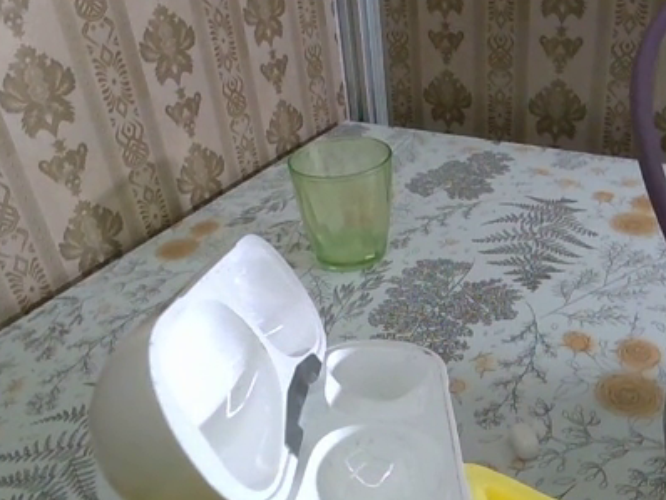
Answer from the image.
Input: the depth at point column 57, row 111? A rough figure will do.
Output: About 556 mm.
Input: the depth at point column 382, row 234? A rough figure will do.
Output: About 542 mm.
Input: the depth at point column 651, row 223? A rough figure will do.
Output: About 554 mm.
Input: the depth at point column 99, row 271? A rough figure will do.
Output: About 596 mm.
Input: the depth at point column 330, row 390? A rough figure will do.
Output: About 85 mm.
